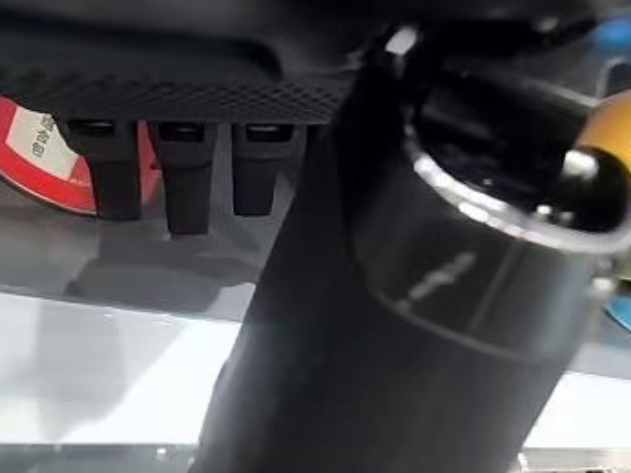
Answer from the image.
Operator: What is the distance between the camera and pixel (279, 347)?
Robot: Approx. 6.1 centimetres.
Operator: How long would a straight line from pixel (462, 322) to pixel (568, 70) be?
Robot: Approx. 2.7 centimetres.
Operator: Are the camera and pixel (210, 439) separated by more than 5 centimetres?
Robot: Yes.
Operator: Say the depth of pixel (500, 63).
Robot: Approx. 5.7 centimetres.
